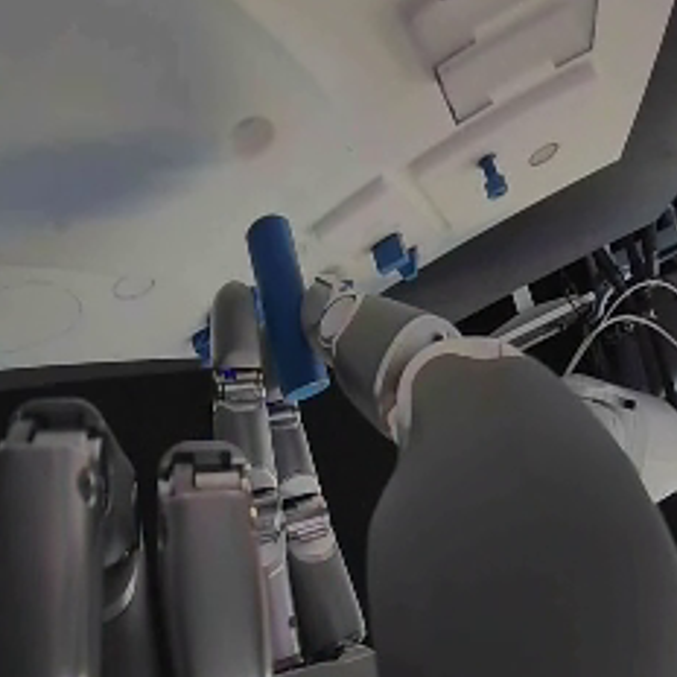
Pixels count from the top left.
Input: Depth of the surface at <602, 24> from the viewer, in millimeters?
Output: 141 millimeters
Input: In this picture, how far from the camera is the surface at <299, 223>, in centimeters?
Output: 22.4 centimeters
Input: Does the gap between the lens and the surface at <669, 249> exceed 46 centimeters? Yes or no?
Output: yes
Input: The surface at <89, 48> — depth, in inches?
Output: 3.6 inches
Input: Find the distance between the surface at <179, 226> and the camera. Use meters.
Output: 0.181 meters
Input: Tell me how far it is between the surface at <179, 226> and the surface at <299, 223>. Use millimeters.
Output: 70 millimeters
